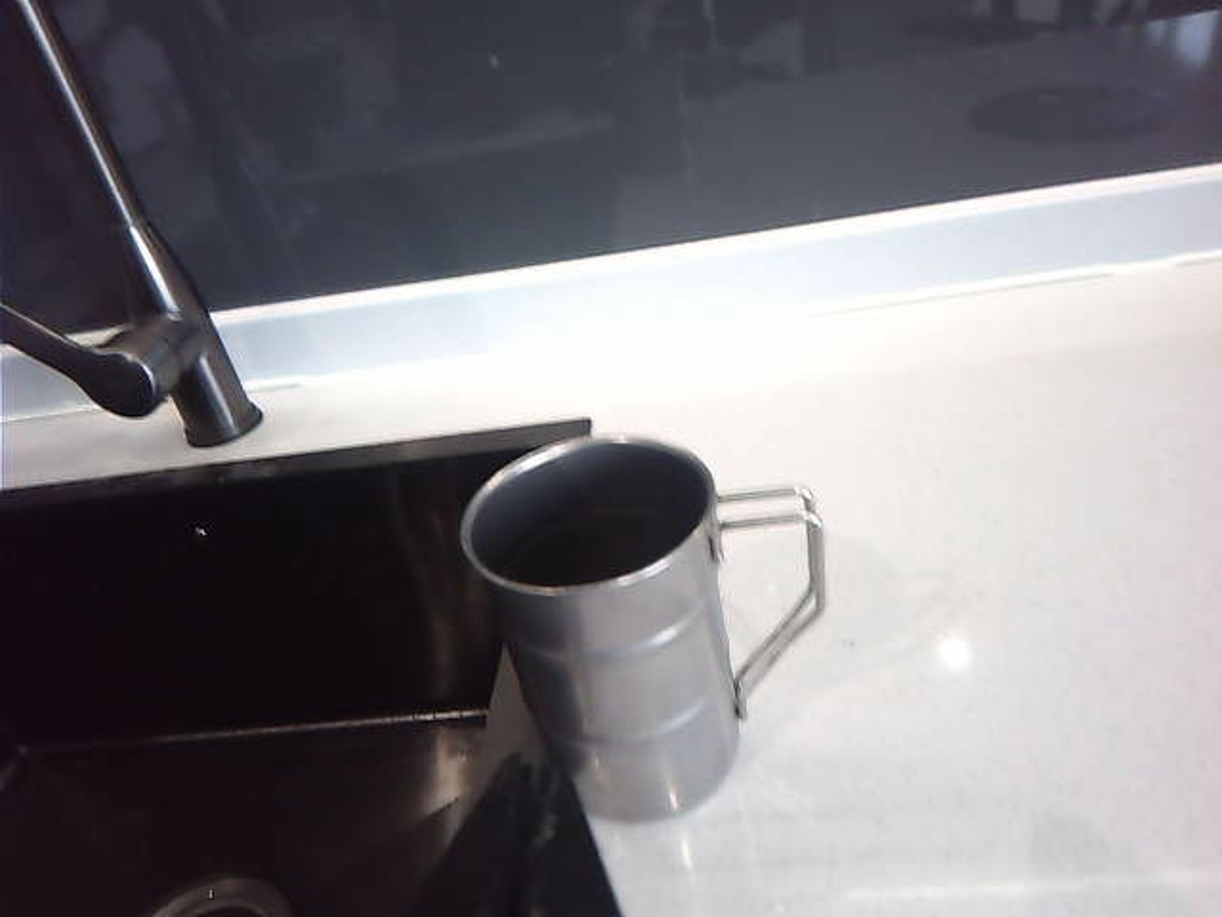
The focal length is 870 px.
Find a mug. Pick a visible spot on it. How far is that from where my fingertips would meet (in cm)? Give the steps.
Where the fingertips would meet: at (540, 794), depth ≈ 9.6 cm
Mug: at (611, 621), depth ≈ 23.1 cm
Ahead = object depth − fingertip depth = 23.1 − 9.6 = 13.5 cm
Right of the fingertips ≈ 0.6 cm
Down from the fingertips ≈ 0.7 cm
Total distance = √(ahead² + right² + down²) = √(13.5² + 0.6² + 0.7²) = 13.5 cm
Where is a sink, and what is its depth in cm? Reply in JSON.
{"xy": [230, 574], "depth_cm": 53.1}
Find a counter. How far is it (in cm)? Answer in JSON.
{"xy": [995, 574], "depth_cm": 34.9}
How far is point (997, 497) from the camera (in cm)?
38.8
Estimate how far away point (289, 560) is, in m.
0.525
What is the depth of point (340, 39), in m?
0.510
